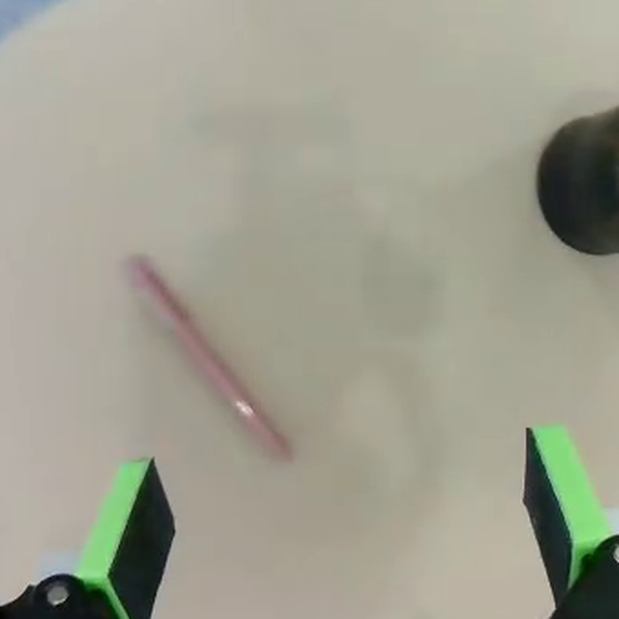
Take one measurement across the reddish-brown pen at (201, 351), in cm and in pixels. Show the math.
Physical span ~ 13.8 cm
Edges: (132, 259), (281, 457)
Span in the image = sqrt((281 - 132)**2 + (457 - 259)**2) = 248 px
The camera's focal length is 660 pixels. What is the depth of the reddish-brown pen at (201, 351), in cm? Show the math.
Depth = focal length * physical span / span in the image = 660 * 13.8 / 248 = 36.7 cm
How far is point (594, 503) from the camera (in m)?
0.11
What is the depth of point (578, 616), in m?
0.08
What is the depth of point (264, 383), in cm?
36.1
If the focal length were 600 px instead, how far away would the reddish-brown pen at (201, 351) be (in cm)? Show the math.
Depth = focal length * physical span / span in the image = 600 * 13.8 / 248 = 33.4 cm
